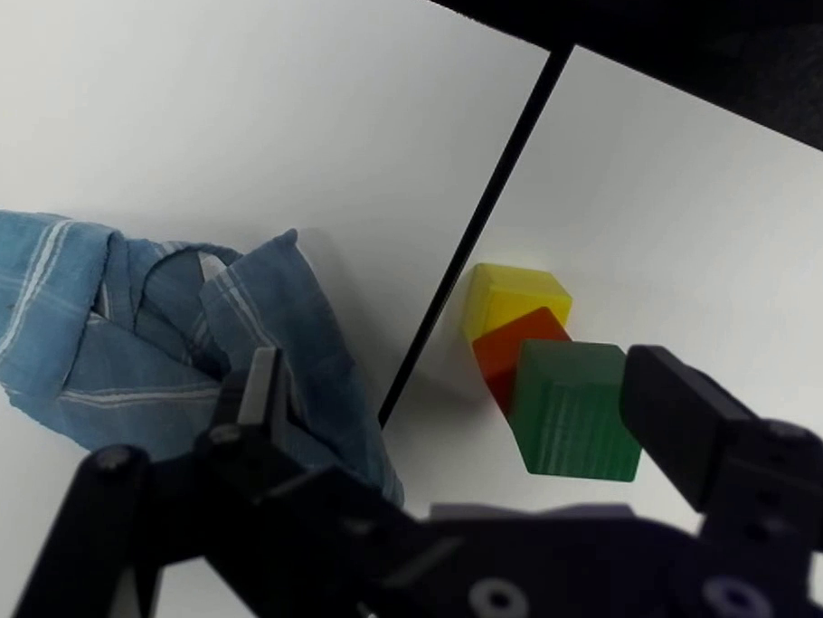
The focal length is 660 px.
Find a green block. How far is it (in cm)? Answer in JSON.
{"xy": [574, 440], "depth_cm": 30.1}
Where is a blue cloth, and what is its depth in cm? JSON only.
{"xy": [88, 320], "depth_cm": 41.9}
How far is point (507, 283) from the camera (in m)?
0.396
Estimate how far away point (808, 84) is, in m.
1.191
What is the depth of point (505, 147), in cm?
40.3
